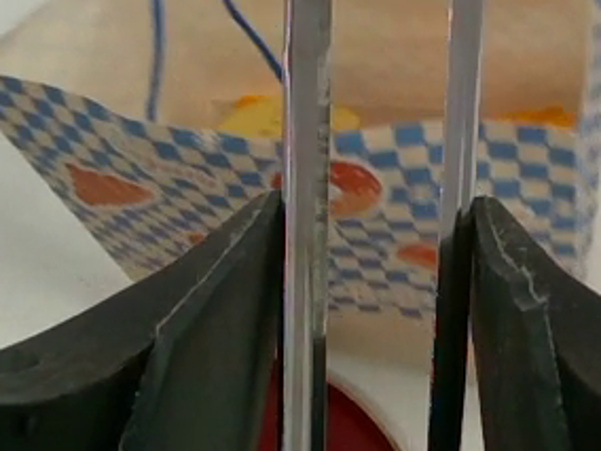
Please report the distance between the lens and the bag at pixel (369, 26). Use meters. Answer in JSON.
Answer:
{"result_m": 0.495}
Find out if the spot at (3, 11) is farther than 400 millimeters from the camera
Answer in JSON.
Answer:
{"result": true}
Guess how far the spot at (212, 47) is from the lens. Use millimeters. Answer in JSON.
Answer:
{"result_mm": 522}
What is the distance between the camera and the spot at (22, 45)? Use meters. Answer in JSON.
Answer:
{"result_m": 0.394}
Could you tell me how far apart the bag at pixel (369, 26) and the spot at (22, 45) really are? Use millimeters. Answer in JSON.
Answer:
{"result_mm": 201}
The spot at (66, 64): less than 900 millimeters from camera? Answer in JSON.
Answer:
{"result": true}
